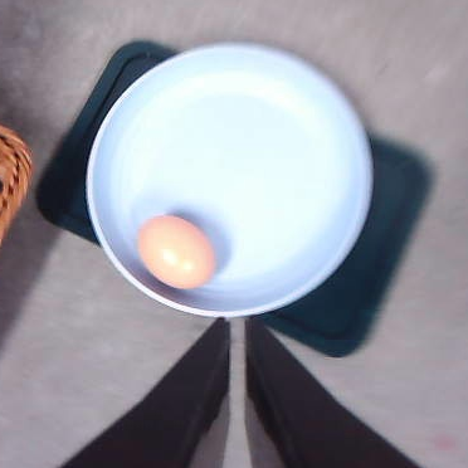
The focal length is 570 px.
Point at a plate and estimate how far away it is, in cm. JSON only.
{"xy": [233, 139], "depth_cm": 43.2}
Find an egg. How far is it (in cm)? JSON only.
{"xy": [178, 254], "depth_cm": 37.7}
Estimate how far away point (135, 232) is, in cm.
41.5
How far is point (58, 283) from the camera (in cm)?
41.8
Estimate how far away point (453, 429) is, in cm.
38.6
